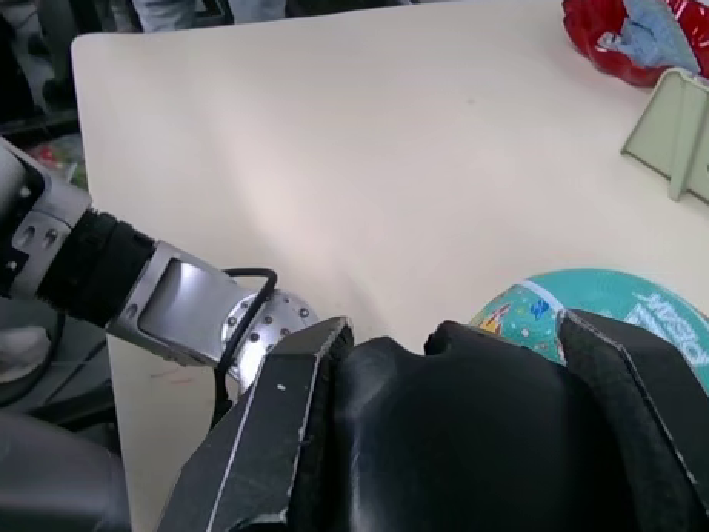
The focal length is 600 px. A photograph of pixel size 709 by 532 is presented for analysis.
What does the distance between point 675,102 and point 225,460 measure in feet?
1.963

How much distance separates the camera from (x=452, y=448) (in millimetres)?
69

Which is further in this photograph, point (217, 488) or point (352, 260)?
point (352, 260)

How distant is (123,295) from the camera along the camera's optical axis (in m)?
0.336

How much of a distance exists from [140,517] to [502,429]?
13.96 inches

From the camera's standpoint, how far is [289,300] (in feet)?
1.180

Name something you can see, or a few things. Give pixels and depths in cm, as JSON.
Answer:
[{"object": "black handle", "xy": [457, 498], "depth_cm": 6.5}]

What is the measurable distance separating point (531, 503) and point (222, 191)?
53.6 centimetres

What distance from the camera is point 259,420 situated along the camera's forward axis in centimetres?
6.9

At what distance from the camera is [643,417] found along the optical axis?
0.213 feet

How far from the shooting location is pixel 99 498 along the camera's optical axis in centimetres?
53.6

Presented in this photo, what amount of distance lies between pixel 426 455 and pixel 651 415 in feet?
0.084

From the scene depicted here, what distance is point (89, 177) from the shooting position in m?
0.587

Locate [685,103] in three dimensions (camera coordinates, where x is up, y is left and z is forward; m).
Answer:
(0.149, -0.302, 0.529)

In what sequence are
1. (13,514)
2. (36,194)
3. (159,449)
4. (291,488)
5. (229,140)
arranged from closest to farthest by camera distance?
(291,488), (36,194), (159,449), (13,514), (229,140)

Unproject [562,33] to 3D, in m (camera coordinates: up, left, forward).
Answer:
(0.316, -0.281, 0.801)

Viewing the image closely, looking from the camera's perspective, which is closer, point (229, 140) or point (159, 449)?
point (159, 449)

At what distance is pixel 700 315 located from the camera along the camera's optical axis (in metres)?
0.268
